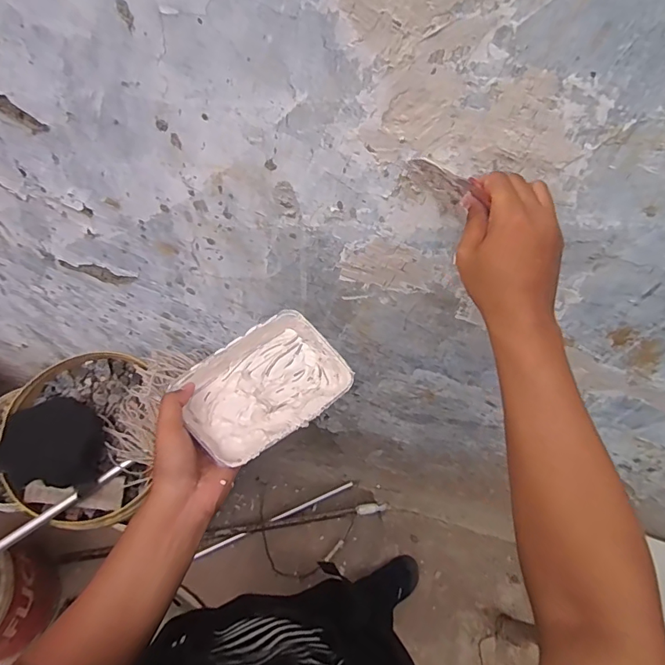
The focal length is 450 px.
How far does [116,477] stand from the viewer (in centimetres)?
78.6

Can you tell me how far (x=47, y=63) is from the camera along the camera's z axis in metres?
0.46

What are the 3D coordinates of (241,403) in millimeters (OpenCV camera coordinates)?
(-97, 76, 481)

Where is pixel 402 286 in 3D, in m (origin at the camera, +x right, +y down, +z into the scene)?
(0.092, -0.060, 0.596)

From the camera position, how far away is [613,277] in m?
0.49

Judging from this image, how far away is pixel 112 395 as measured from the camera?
2.864 ft

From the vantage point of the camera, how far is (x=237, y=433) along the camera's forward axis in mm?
466

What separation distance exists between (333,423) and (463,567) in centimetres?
75.7

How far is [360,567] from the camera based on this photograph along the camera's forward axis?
4.640 ft

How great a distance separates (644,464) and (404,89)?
812mm

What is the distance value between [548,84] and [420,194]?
5.83 inches

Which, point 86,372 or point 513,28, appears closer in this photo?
point 513,28

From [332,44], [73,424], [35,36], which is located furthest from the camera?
[73,424]

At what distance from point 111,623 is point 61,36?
53.4 cm

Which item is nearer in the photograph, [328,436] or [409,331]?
[409,331]

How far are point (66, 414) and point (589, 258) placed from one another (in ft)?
2.67

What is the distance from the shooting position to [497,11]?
12.64 inches

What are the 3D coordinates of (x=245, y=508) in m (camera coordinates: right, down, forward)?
(-0.288, 0.579, 1.494)

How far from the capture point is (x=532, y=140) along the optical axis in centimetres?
38.9

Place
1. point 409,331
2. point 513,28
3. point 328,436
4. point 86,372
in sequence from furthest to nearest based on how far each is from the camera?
point 328,436 → point 86,372 → point 409,331 → point 513,28

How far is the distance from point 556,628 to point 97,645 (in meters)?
0.36

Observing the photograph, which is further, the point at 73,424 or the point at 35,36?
the point at 73,424

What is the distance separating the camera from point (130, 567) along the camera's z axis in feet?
1.30
